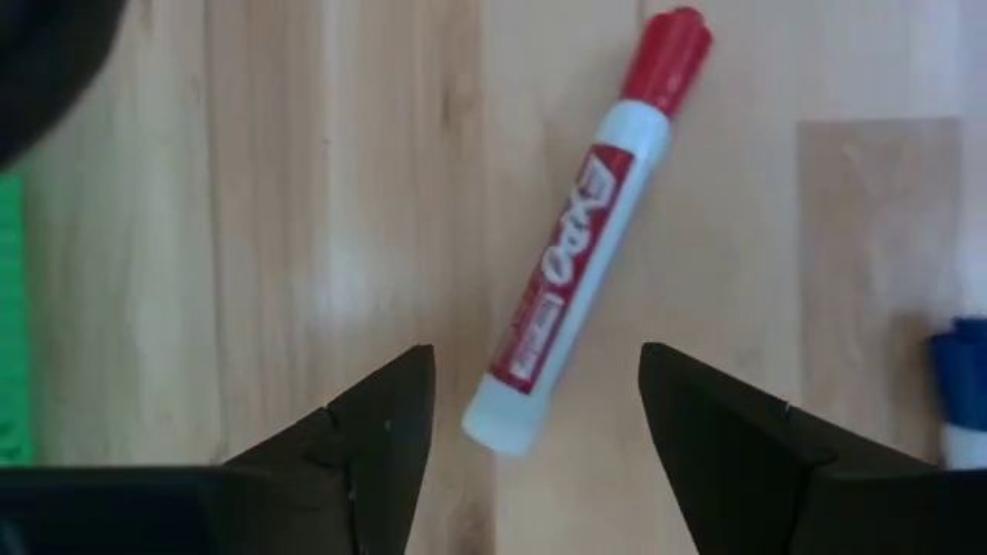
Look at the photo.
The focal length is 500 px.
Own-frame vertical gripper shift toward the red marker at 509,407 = down
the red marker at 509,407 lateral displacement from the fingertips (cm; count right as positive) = -0.7
